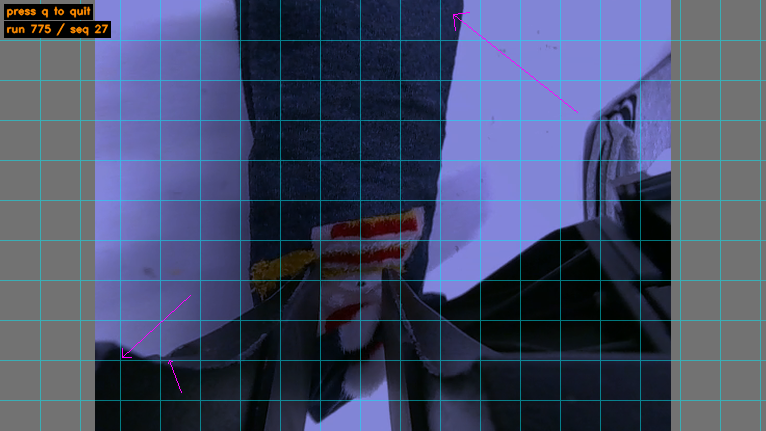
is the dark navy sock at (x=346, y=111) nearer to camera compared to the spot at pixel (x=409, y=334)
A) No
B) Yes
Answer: A
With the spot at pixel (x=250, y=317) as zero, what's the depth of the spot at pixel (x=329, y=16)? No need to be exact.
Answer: 3 cm.
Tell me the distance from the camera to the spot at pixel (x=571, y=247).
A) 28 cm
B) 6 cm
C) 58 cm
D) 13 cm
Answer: D
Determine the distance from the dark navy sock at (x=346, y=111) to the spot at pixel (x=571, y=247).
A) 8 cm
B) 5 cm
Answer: A
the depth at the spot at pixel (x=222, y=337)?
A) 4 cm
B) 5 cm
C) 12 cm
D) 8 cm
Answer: D
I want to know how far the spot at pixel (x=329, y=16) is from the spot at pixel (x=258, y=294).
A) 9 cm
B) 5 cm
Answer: A
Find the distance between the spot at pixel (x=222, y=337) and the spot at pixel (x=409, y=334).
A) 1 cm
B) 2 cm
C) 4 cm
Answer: C
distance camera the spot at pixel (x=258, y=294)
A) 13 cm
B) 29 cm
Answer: A
